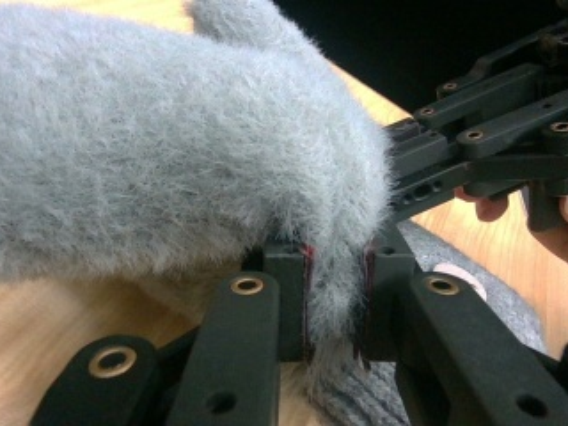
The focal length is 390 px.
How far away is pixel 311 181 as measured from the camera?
84 millimetres

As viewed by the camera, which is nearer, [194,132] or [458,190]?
[194,132]

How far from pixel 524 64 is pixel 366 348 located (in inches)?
5.25

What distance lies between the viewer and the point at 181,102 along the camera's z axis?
0.082 m

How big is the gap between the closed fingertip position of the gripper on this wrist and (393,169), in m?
0.034

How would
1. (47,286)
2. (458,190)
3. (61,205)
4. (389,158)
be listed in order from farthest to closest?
(47,286)
(458,190)
(389,158)
(61,205)

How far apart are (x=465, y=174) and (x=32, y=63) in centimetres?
11.8

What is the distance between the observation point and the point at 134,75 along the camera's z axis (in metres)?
0.082

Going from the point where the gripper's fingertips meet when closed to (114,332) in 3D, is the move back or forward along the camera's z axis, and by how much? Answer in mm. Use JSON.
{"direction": "forward", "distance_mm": 54}

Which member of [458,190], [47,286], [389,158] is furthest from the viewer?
[47,286]

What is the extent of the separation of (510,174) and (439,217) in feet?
0.638

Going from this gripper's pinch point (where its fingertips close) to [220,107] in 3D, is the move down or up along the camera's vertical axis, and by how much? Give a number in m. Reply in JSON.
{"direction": "up", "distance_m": 0.030}

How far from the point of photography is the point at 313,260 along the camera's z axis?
87mm

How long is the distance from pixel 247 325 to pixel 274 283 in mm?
14

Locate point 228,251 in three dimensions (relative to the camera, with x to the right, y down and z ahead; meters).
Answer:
(-0.013, 0.009, 0.092)

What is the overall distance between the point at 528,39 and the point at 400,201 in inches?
3.90

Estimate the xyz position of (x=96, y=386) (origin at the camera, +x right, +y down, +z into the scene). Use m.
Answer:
(-0.025, 0.023, 0.051)

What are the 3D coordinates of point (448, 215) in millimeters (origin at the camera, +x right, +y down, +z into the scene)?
(130, 2, 303)

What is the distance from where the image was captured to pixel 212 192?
0.280ft

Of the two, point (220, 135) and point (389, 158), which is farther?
point (389, 158)

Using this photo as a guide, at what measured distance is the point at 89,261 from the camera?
84mm

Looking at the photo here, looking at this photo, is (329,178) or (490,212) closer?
(329,178)

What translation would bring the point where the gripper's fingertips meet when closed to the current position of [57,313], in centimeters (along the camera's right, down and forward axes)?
(-10.7, 3.6, 5.1)

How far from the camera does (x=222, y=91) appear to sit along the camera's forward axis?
8.3cm

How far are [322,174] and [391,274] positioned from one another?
0.085 feet

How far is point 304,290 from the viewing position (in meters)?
0.085

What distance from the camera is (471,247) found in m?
0.288
